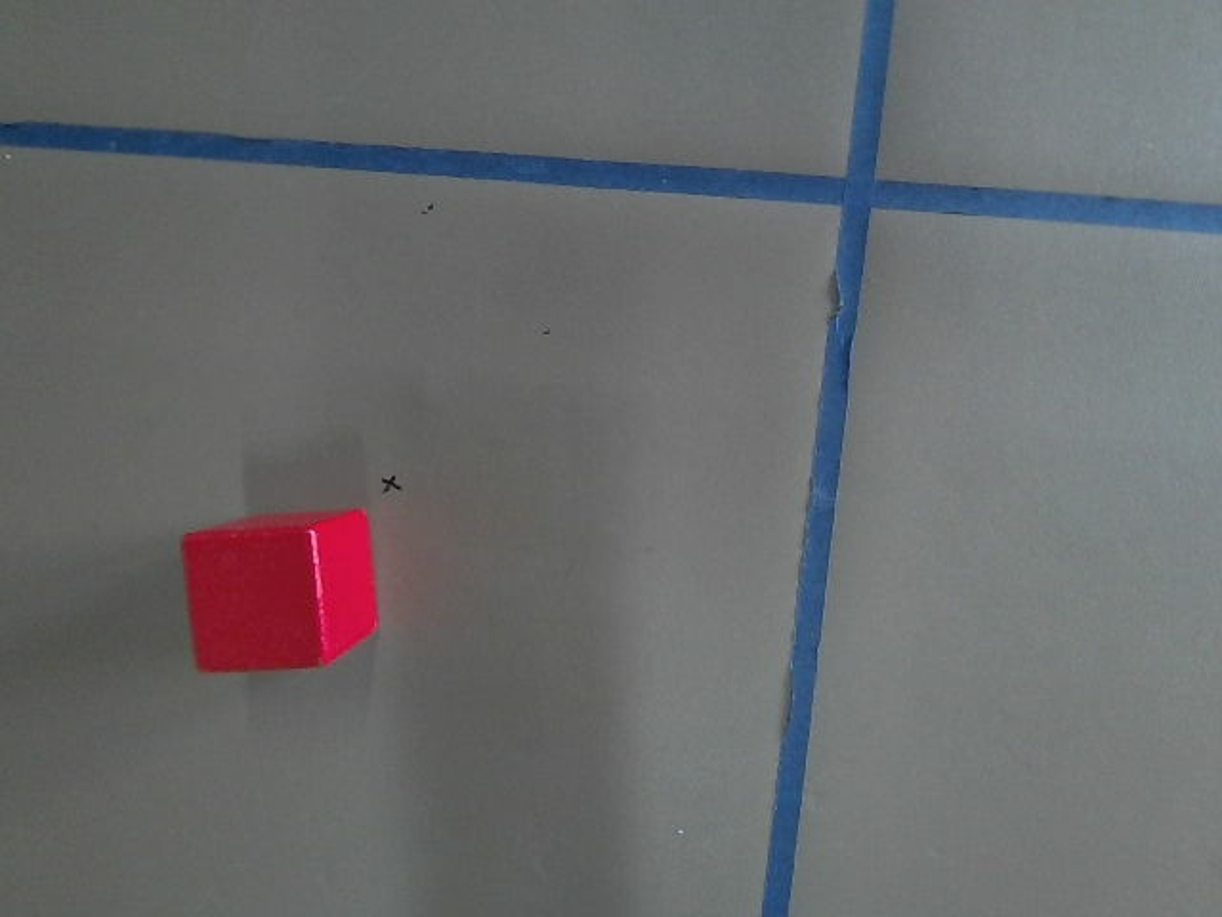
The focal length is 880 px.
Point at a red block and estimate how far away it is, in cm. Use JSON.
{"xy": [277, 583], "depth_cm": 29.9}
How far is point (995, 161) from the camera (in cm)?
31.8
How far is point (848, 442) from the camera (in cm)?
33.0
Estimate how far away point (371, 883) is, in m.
0.359
